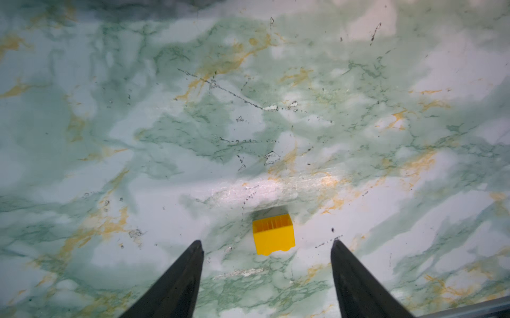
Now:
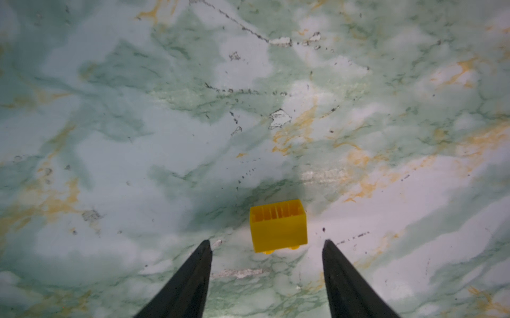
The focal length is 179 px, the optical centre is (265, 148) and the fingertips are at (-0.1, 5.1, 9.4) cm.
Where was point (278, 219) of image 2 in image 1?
[273, 229]
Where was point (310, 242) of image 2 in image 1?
[298, 245]
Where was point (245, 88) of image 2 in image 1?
[247, 138]
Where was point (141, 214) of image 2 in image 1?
[172, 230]
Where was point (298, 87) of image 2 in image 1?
[284, 136]
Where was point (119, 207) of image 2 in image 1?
[156, 226]
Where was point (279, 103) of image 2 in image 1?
[271, 147]
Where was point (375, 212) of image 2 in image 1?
[345, 220]
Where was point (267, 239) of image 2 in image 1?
[266, 244]
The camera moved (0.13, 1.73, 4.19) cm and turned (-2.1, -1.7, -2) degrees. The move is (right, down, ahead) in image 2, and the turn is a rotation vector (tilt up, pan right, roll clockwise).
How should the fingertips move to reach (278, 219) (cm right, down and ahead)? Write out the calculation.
In image 1: (273, 229)
Lens distortion: small
Without the rotation = (273, 229) rotated by (2.1, 1.7, 2) degrees = (275, 222)
Disparity in x = 275 − 278 = -3 px, too small to triangulate
Estimated depth ≈ 9.8 cm
Right of the camera ≈ 0.7 cm
Down from the camera ≈ 3.7 cm
Offset = (right, down, depth) − fingertips = (0.7, 3.7, 9.8) − (-0.1, 5.1, 9.4) = (0.8, -1.4, 0.4) cm
Would the fingertips close on that exact spot? maybe
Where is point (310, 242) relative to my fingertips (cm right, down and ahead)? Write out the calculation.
In image 1: (298, 245)
Lens distortion: small
Without the rotation = (298, 245) rotated by (2.1, 1.7, 2) degrees = (300, 238)
Disparity in x = 300 − 310 = -10 px
Pixels from centre = 300 − 265 = 35 px
Depth = (focal length × move right − pixels from centre × move ahead) / disparity = (179 × 0.13 − 35 × 4.19) / (-10) = (23.27 − 146.65) / (-10) = -123.38 / (-10) = 12.3 cm
Right of the camera ≈ 3.1 cm
Down from the camera ≈ 6.2 cm
Offset = (right, down, depth) − fingertips = (3.1, 6.2, 12.3) − (-0.1, 5.1, 9.4) = (3.2, 1.1, 2.9) cm
Would the fingertips close on that exact spot? no
